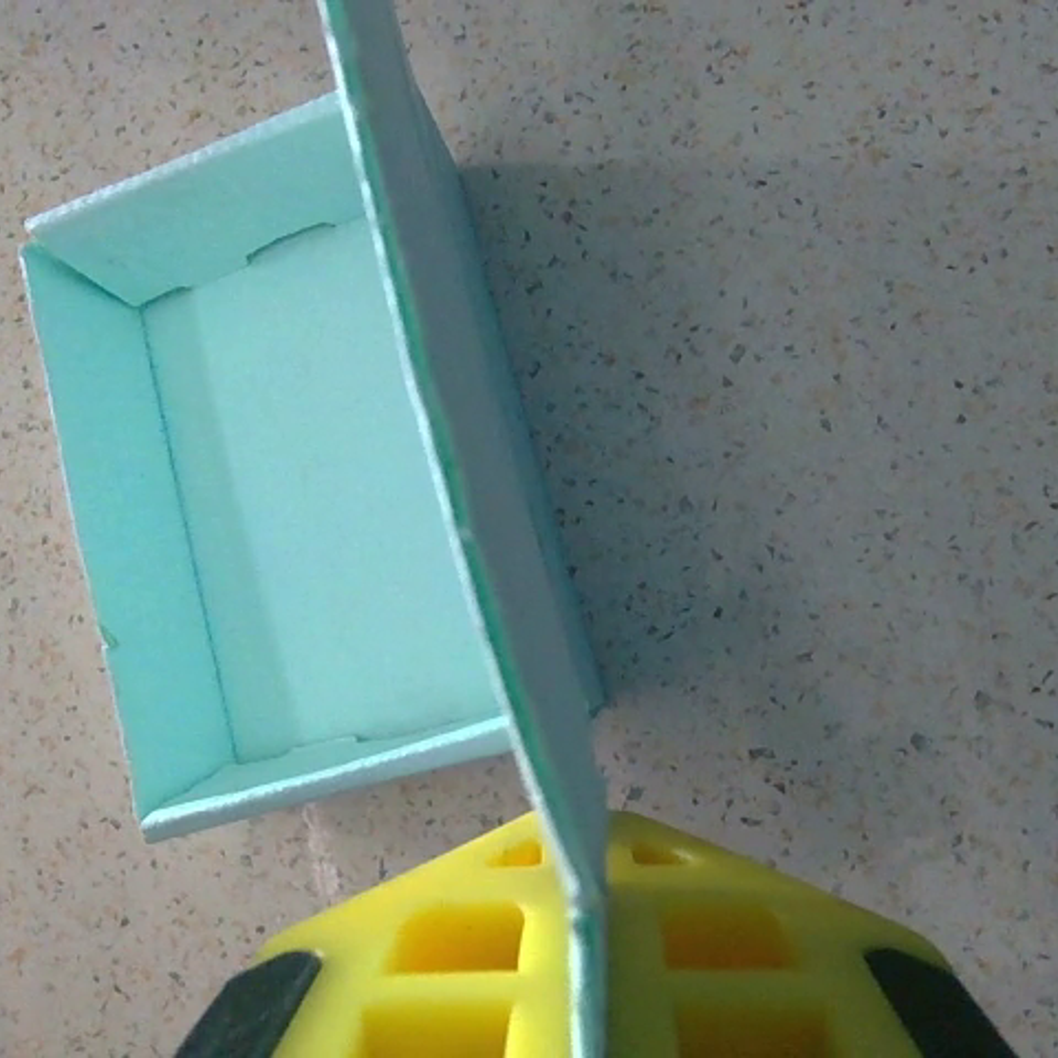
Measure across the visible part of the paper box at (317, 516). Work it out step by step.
True size ~ 15.3 cm
Endpoints: (236, 134), (374, 781)
Size in the image = sqrt((374 - 236)**2 + (781 - 134)**2) = 662 px
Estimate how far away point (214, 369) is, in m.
0.241
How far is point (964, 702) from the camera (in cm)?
19.9
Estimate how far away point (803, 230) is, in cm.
21.6
